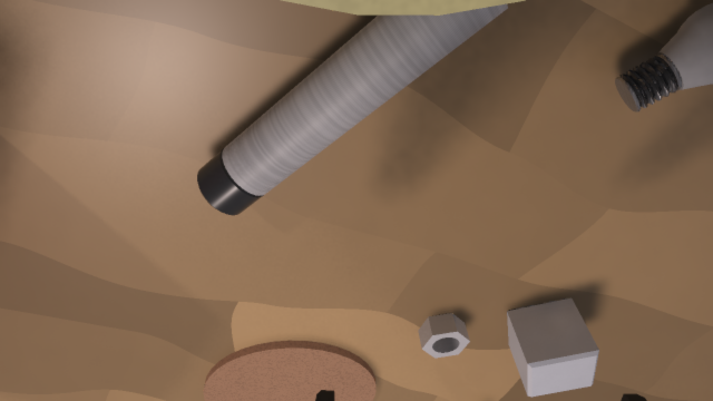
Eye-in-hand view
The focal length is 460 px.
Check the distance from my fingertips to the marker.
~8.9 cm

Need the vertical delta between the gripper's pointing axis and the spot at <71, 189> in end-effector coordinates.
4.0 cm up

What lateral correction lines the TCP up with the cube?
4.9 cm right

left or right to line up w/ the coaster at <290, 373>?
left

Given the gripper's current pointing direction, how far ahead of the fingertips is the cube?
~5.6 cm

